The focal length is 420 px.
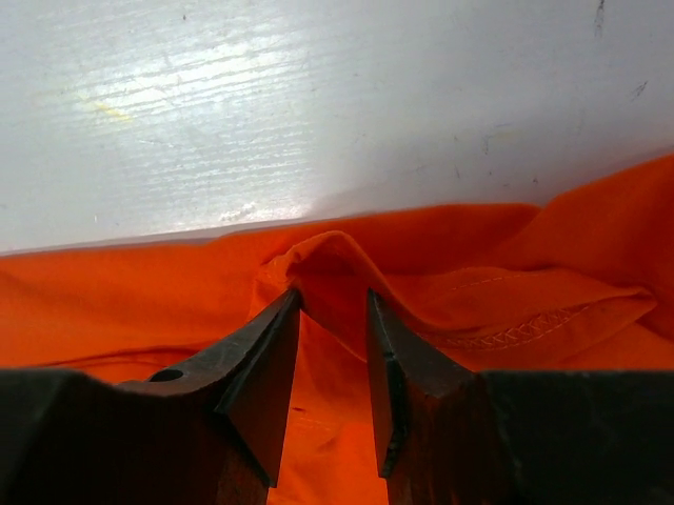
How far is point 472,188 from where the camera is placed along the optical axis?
0.508 feet

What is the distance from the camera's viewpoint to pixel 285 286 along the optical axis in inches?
6.16

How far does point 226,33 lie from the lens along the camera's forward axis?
0.461 ft

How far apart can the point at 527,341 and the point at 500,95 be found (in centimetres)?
8.4

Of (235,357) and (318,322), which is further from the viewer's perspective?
(318,322)

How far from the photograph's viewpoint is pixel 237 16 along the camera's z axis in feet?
0.45

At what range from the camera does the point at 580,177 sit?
0.490 feet

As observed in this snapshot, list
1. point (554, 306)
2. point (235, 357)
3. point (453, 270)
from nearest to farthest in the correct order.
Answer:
point (235, 357) → point (554, 306) → point (453, 270)

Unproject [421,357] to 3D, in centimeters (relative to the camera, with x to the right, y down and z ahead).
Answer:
(1.6, 2.3, 8.7)

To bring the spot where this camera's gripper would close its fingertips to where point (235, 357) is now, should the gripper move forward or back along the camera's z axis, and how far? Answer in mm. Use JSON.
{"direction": "back", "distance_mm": 62}

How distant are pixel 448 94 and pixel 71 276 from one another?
17.4cm

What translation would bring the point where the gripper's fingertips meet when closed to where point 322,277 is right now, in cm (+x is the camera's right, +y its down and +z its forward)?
(-0.3, -0.8, 0.7)

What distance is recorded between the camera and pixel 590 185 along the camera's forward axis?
138 mm

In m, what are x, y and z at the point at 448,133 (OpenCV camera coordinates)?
(0.037, -0.042, 0.147)

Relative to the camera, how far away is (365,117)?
14.8cm

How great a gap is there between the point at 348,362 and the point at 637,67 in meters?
0.14

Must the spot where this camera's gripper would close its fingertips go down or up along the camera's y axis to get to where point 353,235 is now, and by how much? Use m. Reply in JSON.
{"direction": "up", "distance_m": 0.024}

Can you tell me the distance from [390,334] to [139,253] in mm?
125

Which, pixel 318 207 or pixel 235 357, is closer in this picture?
pixel 235 357

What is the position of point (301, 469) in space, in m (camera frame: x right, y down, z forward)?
(-0.023, 0.114, 0.213)

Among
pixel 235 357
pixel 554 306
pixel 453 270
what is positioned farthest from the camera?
pixel 453 270

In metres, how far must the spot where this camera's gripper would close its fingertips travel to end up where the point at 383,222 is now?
0.04

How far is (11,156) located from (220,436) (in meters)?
0.17

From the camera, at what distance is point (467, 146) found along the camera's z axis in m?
0.15

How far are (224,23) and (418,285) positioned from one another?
0.372ft

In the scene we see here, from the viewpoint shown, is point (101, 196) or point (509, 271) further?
point (101, 196)

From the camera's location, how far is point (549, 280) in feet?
0.45
